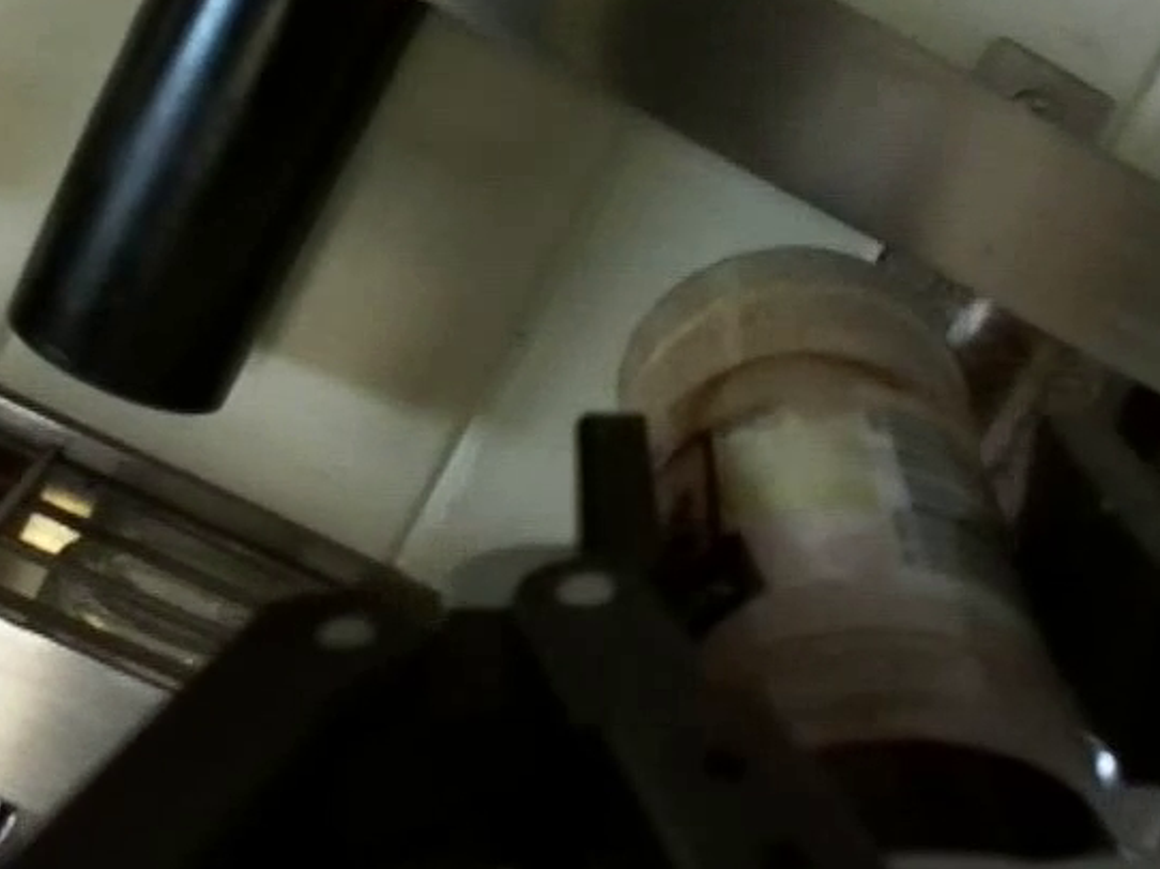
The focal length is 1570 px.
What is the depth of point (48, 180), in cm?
28.8
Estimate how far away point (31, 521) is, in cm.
26.0
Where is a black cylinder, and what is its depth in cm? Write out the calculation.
Pixel: (272, 26)
Edge pixels: (96, 107), (315, 220)
Size in the image = √((315 - 96)² + (220 - 107)²) = 246 px
True size ≈ 3.8 cm
Distance = focal length · true size / size in the image = 1570 · 3.8 / 246 = 24.3 cm
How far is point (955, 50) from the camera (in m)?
0.294
